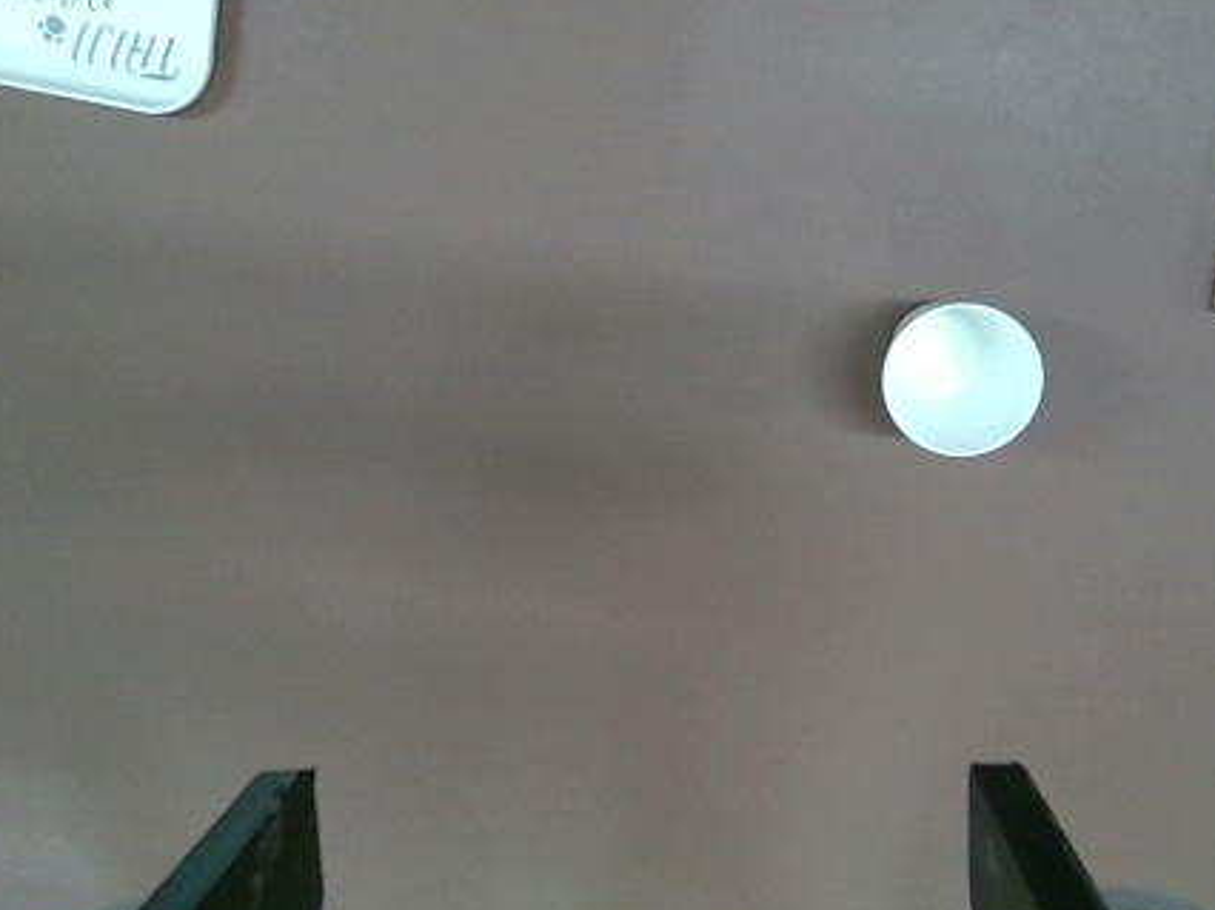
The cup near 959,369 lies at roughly fifty-four centimetres from the camera.
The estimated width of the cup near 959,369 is eight centimetres.
